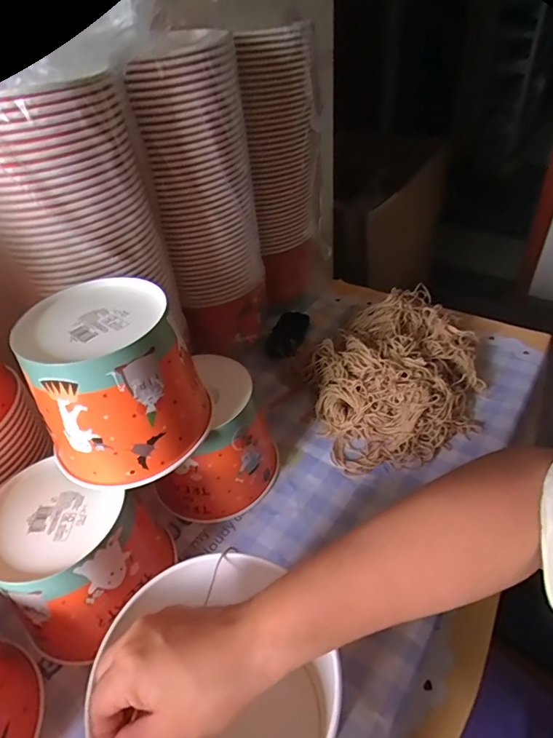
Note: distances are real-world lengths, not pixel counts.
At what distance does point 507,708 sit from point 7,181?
0.70 metres

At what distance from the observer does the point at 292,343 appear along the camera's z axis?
0.72 m

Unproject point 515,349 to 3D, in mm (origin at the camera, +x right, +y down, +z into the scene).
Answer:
(390, -31, 738)

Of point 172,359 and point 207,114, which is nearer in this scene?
point 172,359

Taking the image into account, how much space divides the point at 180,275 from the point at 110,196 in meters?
0.17

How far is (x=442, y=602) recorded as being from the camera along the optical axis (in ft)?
0.89

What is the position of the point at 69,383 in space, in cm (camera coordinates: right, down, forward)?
(-16.1, 1.1, 35.2)

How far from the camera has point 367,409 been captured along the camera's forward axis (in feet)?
1.96

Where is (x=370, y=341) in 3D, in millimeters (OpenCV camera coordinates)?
(138, -40, 669)

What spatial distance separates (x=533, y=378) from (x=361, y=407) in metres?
0.30

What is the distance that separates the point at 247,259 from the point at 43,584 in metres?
0.45

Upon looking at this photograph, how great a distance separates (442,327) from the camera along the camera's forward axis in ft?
2.29

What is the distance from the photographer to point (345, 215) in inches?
49.77

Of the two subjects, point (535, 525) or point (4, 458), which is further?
point (4, 458)

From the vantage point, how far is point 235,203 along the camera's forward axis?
56.9 centimetres

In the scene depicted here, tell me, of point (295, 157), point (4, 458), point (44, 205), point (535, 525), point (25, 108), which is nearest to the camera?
point (535, 525)

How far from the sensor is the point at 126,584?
416 mm

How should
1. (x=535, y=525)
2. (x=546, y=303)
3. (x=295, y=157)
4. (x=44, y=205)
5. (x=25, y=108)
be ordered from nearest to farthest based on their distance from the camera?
1. (x=535, y=525)
2. (x=25, y=108)
3. (x=44, y=205)
4. (x=295, y=157)
5. (x=546, y=303)

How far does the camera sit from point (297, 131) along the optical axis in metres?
0.66

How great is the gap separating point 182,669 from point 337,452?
0.37 m

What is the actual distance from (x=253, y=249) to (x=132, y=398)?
1.113 feet

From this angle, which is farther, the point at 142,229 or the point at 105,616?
the point at 142,229

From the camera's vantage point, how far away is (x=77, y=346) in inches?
14.86
